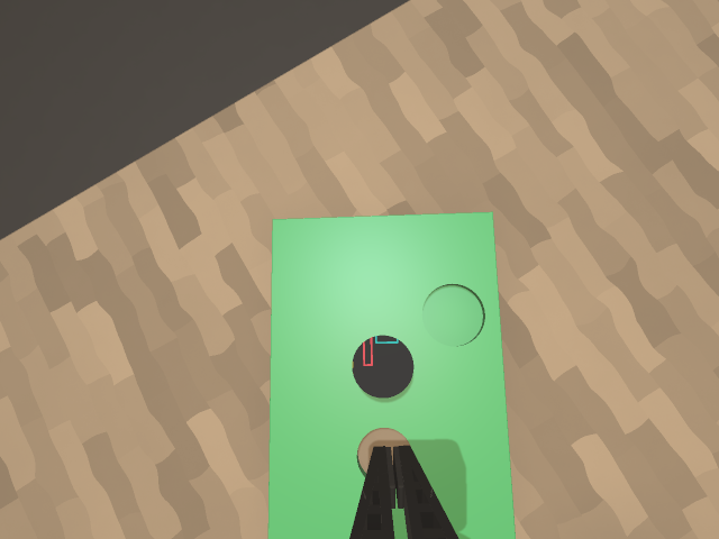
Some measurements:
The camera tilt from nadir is 10°.
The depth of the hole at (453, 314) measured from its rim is 0.7 centimeters.
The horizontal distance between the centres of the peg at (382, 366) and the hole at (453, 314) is 5.4 centimeters.
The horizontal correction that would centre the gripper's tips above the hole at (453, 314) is 7.0 centimeters.
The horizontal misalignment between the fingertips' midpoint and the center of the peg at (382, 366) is 2.6 centimeters.
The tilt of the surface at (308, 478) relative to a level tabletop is 0°.
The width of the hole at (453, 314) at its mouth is 3.9 centimeters.
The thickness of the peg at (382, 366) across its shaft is 3.5 centimeters.
